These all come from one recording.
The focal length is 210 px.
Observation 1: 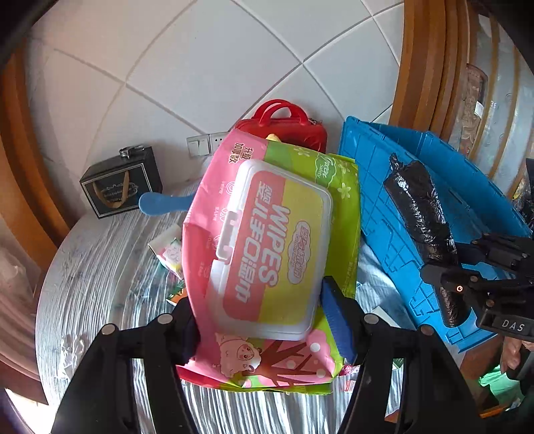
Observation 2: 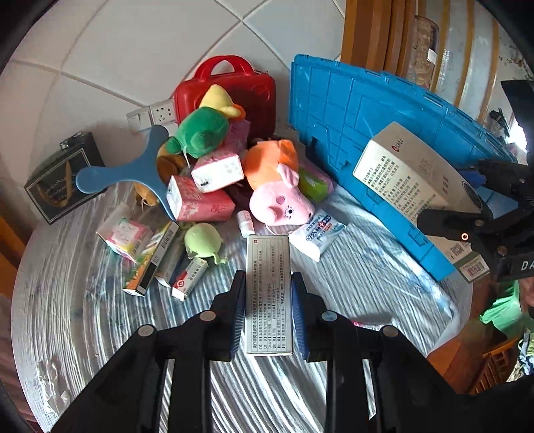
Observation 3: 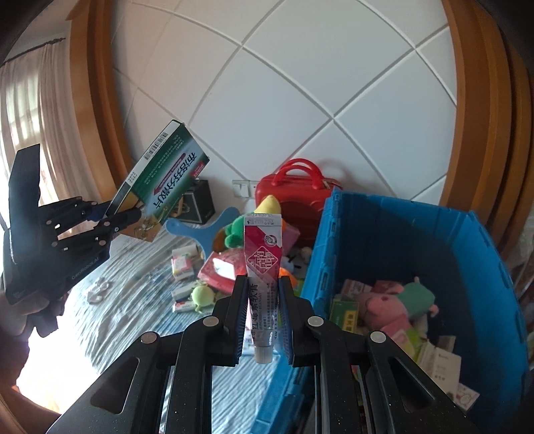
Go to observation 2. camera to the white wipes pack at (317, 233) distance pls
That's 395 mm.
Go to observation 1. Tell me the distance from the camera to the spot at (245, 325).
It's roughly 91 mm from the lens.
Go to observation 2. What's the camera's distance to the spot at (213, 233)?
The spot at (213, 233) sits about 362 mm away.
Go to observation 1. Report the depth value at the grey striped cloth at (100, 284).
The camera is 424 mm from the grey striped cloth at (100, 284).
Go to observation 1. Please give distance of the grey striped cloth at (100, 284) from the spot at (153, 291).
Just about 198 mm.
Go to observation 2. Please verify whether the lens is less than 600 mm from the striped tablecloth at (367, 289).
yes
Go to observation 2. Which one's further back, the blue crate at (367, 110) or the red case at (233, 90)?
The red case is further away.
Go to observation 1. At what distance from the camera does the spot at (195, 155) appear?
Looks like 674 mm.
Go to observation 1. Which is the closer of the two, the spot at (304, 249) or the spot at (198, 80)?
That would be the spot at (304, 249).
